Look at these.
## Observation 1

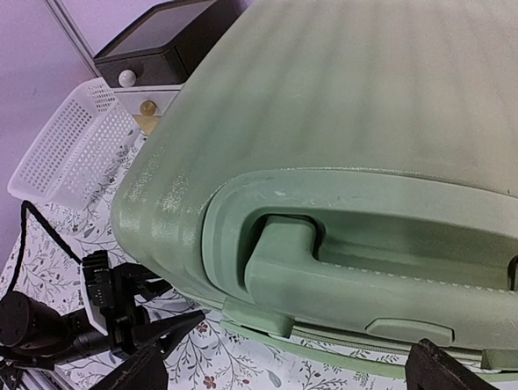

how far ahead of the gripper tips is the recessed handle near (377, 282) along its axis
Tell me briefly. The recessed handle near (377, 282) is 1.3 in ahead.
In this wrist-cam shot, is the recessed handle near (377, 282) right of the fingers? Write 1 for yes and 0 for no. 1
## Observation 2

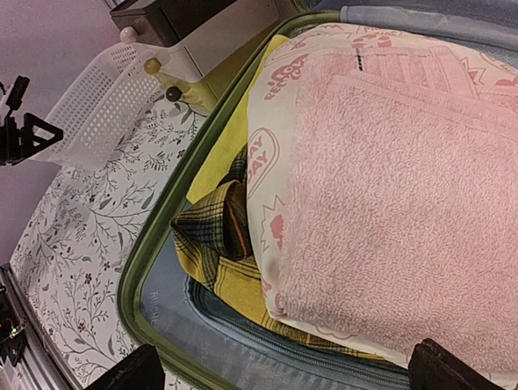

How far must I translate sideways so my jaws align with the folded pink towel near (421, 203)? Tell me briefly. About 2.5 in to the right, I think.
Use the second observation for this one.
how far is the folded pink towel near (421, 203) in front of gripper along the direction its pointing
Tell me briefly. 2.2 in or so.
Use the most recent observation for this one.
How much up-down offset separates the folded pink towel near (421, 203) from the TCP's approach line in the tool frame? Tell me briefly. Estimate: 1.4 in up.
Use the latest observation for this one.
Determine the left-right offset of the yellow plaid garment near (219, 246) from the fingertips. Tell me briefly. Looks like 1.4 in to the left.
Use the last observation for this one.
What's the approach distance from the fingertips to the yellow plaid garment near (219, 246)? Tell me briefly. 3.0 in forward.
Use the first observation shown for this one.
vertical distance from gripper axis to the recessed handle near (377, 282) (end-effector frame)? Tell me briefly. About 0.3 in up.
